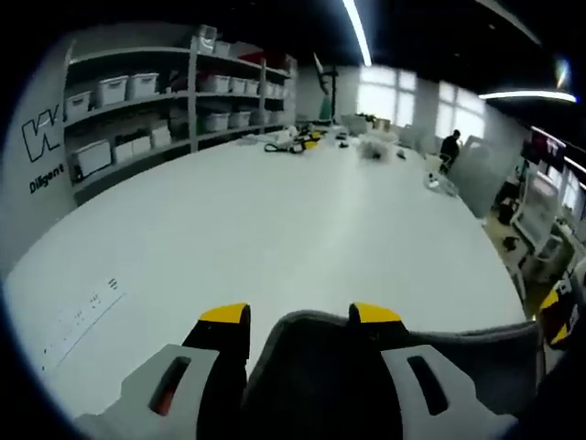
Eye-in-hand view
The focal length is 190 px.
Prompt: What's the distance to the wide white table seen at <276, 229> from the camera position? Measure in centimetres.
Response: Approximately 30.0 centimetres

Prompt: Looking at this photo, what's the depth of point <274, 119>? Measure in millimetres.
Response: Approximately 3728 millimetres

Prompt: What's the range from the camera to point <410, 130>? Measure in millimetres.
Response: Approximately 3021 millimetres

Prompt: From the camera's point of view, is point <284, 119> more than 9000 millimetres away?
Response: No

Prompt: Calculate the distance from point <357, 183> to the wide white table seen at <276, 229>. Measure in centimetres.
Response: Approximately 29.8 centimetres

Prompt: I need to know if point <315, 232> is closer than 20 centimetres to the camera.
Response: No

